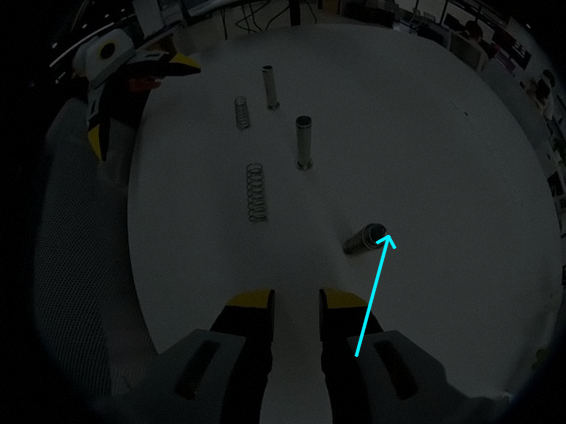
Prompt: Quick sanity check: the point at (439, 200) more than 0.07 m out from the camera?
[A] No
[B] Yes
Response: B

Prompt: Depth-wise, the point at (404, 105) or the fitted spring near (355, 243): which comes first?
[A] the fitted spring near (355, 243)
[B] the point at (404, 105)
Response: A

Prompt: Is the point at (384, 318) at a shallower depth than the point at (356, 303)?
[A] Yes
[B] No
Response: B

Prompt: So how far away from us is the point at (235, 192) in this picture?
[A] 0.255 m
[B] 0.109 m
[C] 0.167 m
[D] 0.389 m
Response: C

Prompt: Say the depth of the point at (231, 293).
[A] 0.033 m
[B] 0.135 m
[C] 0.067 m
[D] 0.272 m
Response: B

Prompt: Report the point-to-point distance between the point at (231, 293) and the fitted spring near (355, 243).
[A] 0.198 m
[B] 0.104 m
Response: B

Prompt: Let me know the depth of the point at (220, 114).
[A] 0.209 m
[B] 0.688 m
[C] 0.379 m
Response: A

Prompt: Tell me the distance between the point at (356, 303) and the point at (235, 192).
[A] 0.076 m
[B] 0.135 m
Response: B

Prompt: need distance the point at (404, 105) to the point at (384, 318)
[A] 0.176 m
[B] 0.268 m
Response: B

